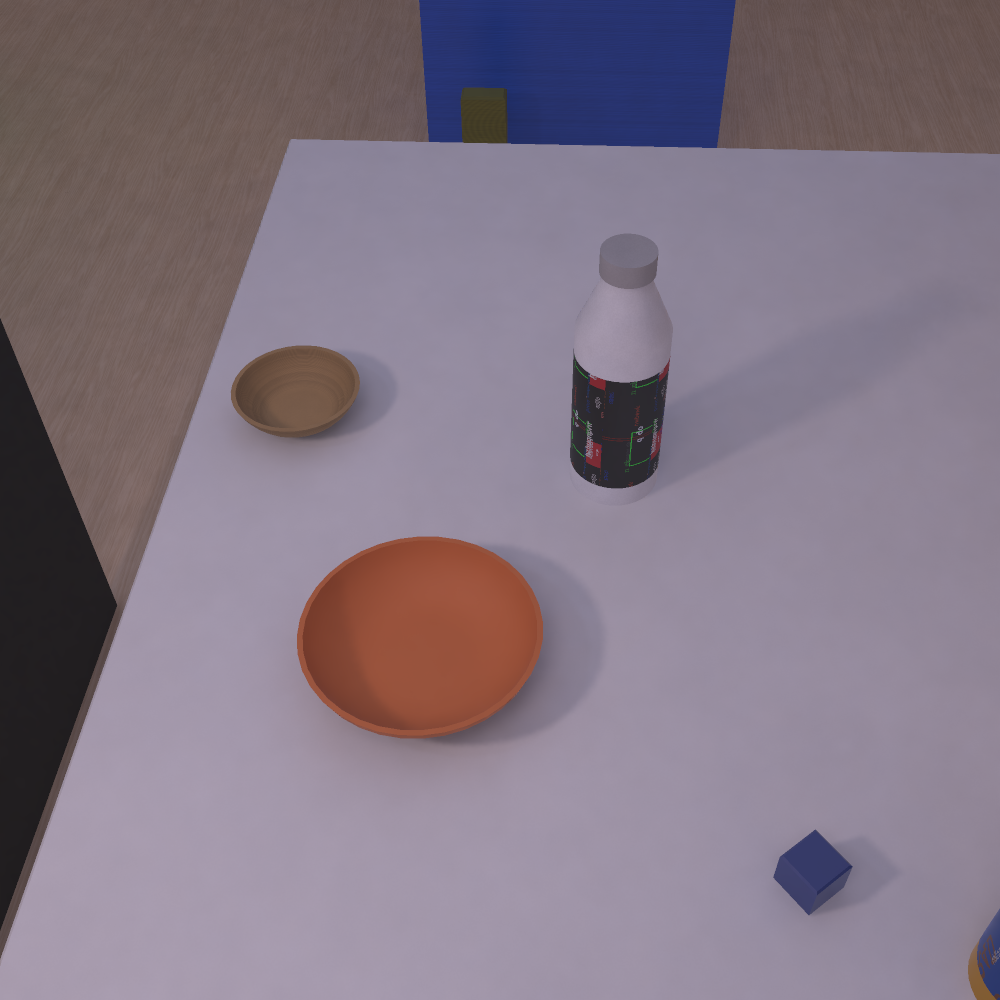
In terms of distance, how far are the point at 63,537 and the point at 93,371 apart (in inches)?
21.65

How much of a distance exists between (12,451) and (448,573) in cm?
73.8

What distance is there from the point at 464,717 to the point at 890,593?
0.251m

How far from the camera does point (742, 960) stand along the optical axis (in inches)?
21.08

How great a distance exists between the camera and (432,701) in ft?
2.053

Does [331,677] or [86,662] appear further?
[86,662]

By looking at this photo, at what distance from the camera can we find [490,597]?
25.98 inches

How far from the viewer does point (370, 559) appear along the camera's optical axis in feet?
2.172

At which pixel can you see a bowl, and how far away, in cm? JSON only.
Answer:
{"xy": [295, 390], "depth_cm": 79.2}

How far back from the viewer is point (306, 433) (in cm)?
74.5

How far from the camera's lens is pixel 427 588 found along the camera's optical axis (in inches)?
26.38

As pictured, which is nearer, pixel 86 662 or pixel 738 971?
pixel 738 971

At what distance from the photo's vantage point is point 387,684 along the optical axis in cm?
63.3

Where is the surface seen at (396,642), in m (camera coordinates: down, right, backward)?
(0.077, -0.056, -0.652)

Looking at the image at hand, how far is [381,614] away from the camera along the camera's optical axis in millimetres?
663

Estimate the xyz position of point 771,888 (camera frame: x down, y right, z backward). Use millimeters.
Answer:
(179, 125, -558)

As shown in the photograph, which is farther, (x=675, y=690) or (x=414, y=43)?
(x=414, y=43)

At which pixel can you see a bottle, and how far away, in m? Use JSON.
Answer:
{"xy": [620, 376], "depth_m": 0.647}

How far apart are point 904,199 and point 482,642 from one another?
0.530 metres
